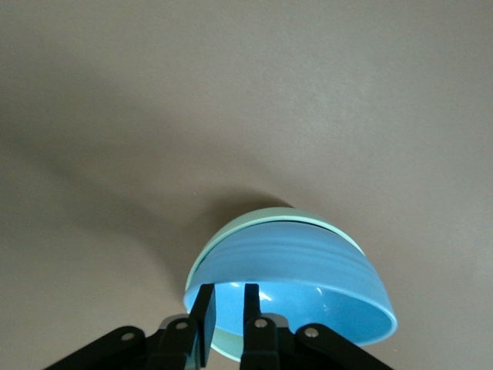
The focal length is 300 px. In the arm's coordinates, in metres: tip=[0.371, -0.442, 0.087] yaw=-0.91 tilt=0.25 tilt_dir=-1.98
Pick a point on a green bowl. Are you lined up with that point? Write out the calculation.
Green bowl: pixel (273, 214)
Going straight down, the gripper lands at: (222, 228)
Error right in the image ≈ 0.033 m
Error up in the image ≈ 0.030 m
Image right, in the arm's axes = (cos(yaw), sin(yaw)) = (cos(-0.91), sin(-0.91)) = (0.614, -0.790)
Image up, in the arm's axes = (-sin(yaw), cos(yaw)) = (0.790, 0.614)
Move = error right · image right + error up · image up = 0.033 · (0.614, -0.790) + 0.030 · (0.790, 0.614) = (0.044, -0.008) m
Goal = tip + move = (0.371, -0.442) + (0.044, -0.008) = (0.415, -0.450) m
Length of the move = √(0.044² + (-0.008)²) = 0.045 m
Lined up (within 0.02 m)? 0.045 ≥ 0.02, so no
